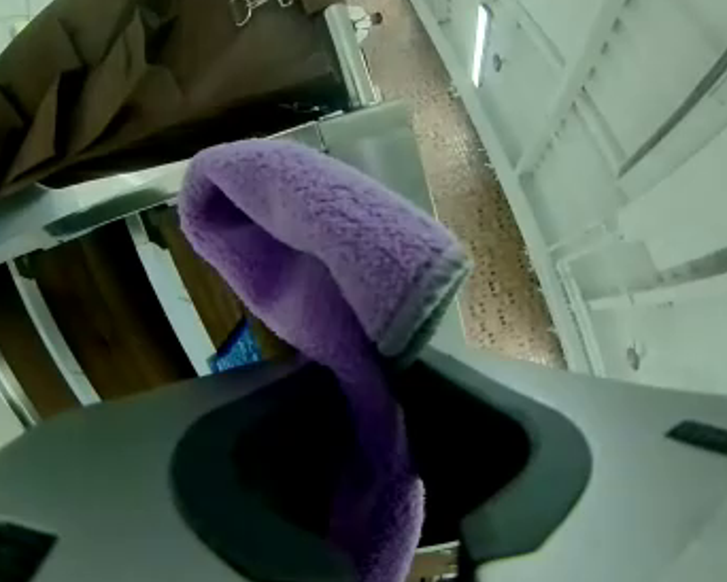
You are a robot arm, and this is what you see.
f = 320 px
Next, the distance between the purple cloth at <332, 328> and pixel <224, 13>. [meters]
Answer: 0.310 m
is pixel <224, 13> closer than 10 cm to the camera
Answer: no
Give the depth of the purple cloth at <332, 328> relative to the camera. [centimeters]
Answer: 9.5 cm
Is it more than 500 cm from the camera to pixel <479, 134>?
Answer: no
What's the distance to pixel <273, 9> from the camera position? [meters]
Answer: 0.204 m
